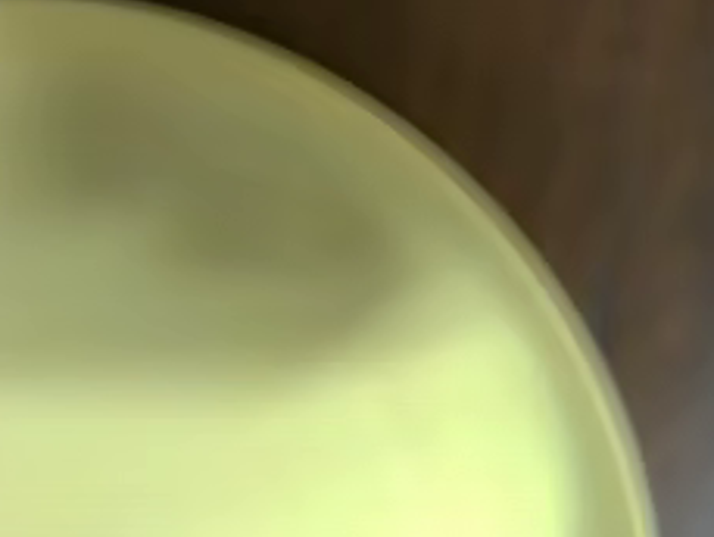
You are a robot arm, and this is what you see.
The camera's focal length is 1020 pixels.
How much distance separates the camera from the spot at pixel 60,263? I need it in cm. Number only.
17.4
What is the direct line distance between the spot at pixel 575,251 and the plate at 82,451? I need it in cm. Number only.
8.7
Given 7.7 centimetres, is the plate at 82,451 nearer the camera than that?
No.
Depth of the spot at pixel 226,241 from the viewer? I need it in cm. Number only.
17.0
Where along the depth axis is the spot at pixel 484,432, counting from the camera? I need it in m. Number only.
0.161
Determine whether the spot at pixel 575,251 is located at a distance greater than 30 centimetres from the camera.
No.
